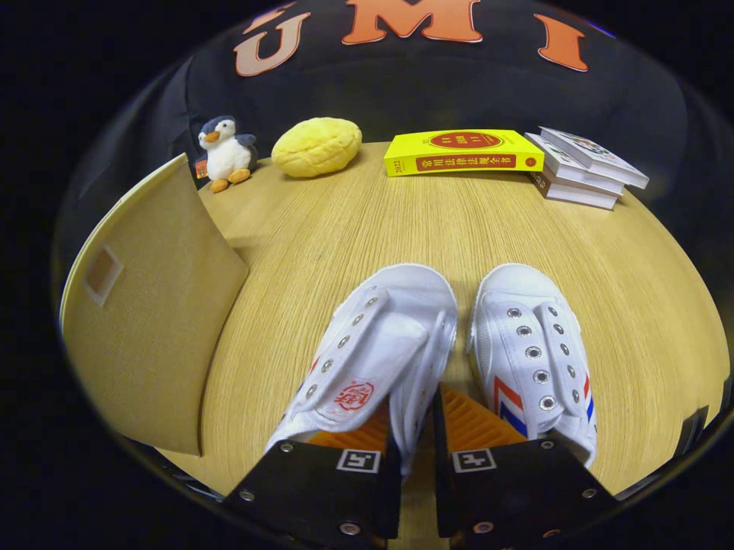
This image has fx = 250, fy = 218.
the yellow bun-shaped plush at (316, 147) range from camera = 36.8 centimetres
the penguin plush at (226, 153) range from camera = 44.5 centimetres
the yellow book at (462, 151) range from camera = 32.6 centimetres
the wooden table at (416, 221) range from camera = 29.7 centimetres
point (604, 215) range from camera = 27.3 centimetres
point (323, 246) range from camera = 28.9 centimetres
